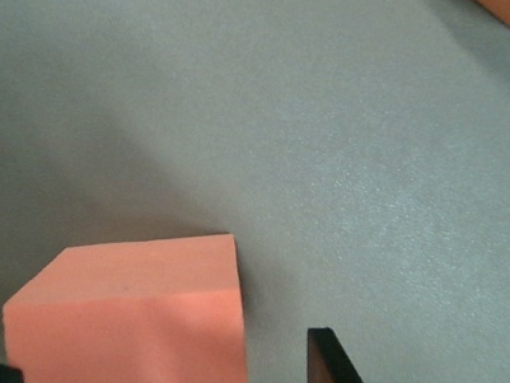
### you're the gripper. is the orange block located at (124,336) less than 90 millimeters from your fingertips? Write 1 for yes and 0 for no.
1

